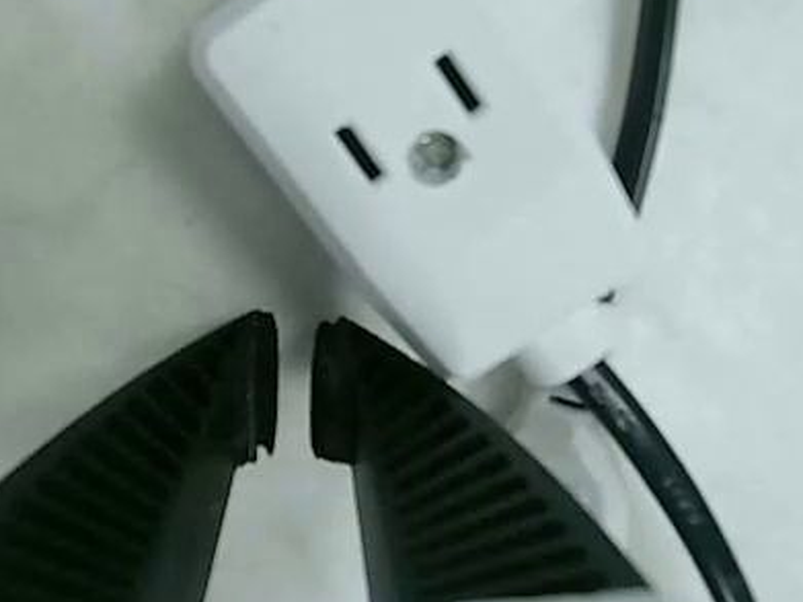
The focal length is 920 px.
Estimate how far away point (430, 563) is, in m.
0.09
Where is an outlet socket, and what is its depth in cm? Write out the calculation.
Location: (426, 159)
Edge pixels: (304, 217), (533, 67)
Size in pixels = √((533 − 304)² + (217 − 67)²) = 274 px
Actual size ≈ 3.2 cm
Distance = focal length × actual size / size in pixels = 920 × 3.2 / 274 = 10.7 cm
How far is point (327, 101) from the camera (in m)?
0.11
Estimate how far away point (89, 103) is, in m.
0.12
